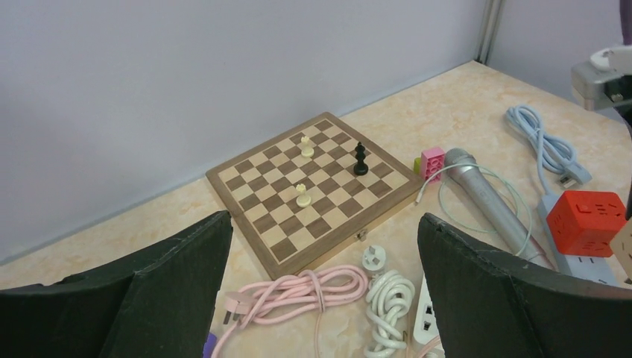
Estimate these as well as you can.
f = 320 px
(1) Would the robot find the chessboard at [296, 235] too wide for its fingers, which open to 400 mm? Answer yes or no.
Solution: No
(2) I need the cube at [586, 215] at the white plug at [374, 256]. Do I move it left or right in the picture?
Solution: Left
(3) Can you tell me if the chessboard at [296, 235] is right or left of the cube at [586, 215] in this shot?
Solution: Left
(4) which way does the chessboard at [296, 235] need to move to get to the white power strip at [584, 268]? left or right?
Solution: Right
